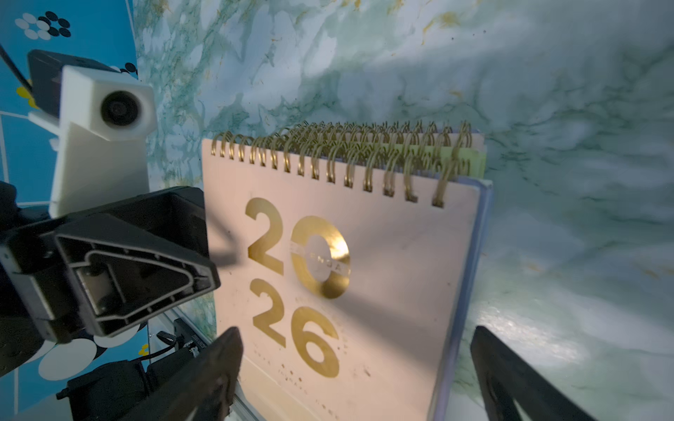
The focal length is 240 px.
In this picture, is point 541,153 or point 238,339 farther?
point 541,153

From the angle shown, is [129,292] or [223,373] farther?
[129,292]

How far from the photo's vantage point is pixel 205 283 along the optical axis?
0.132 m

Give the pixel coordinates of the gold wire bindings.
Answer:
(331, 158)

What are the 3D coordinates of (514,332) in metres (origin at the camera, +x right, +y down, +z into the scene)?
(0.094, 0.067, 0.135)

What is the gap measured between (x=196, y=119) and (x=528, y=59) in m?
0.385

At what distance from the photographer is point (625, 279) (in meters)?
0.109

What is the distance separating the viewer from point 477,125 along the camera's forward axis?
0.138m

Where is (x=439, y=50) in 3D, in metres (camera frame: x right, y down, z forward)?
(0.056, -0.091, 0.147)

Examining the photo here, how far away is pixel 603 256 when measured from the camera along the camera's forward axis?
0.112m

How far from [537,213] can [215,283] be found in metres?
0.178

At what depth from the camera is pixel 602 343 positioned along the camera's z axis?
11.5 centimetres

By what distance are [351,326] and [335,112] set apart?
6.02 inches

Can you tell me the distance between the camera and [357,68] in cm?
18.1

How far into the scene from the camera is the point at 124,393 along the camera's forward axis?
31.4 centimetres

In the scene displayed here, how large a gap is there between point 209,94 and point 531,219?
36.9cm

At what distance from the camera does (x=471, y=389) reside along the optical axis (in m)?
0.150
